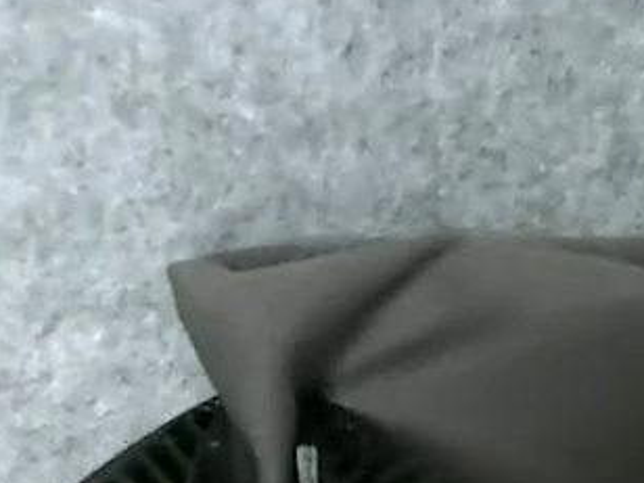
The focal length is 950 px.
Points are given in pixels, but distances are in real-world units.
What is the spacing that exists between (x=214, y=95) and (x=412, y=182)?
0.027 m

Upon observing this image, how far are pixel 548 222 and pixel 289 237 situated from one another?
0.112 feet

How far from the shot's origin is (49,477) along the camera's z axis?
0.123 meters

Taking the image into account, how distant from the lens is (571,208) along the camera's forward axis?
125 mm

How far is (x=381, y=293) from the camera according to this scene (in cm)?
12.1

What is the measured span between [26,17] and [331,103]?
38 mm

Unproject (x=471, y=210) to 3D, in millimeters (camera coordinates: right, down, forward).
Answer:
(19, -4, 123)

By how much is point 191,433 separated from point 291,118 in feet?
0.136

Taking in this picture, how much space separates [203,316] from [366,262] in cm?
2.2

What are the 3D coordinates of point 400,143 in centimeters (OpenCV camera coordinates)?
(1.0, -1.2, 12.1)

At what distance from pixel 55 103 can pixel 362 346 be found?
0.049 metres

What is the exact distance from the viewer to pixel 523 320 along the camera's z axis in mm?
125

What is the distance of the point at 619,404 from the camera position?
129 mm

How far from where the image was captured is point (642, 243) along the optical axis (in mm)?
126

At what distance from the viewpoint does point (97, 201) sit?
4.60 inches

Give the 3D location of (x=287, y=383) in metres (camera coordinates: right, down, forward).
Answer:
(-0.004, 0.018, 0.120)

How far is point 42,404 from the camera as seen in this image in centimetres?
12.1

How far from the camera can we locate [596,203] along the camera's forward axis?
0.412ft
